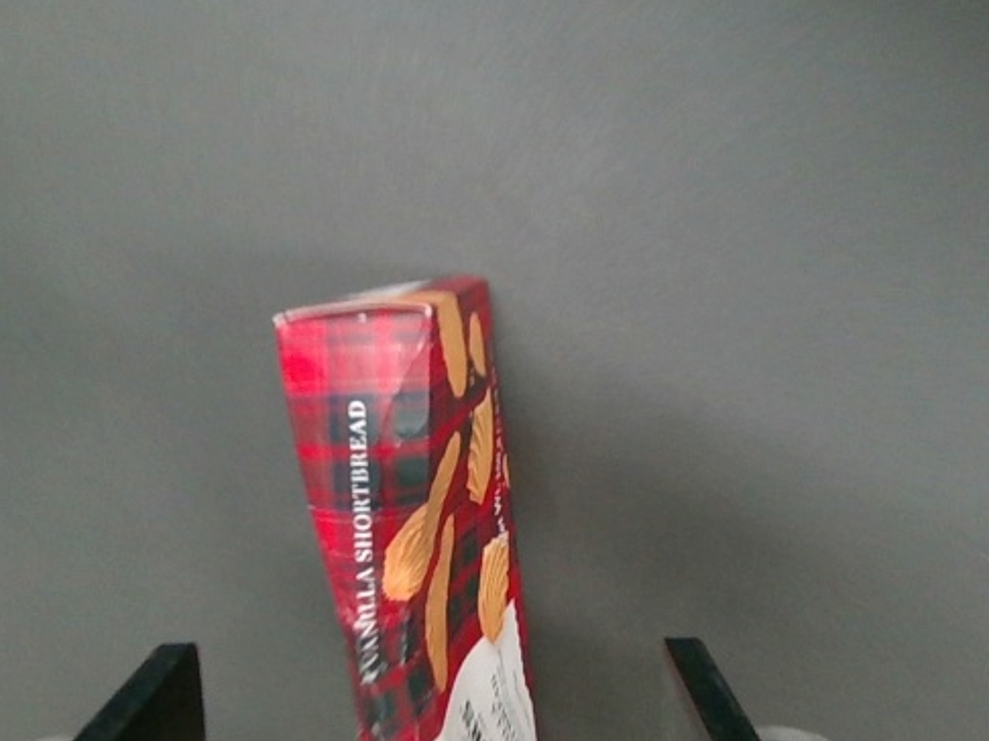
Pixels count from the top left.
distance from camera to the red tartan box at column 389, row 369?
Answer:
About 20.0 cm.
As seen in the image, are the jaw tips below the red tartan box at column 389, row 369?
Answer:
Yes.
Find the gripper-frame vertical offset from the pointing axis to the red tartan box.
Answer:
Up by 5.2 cm.
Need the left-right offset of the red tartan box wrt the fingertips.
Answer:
Left by 1.1 cm.
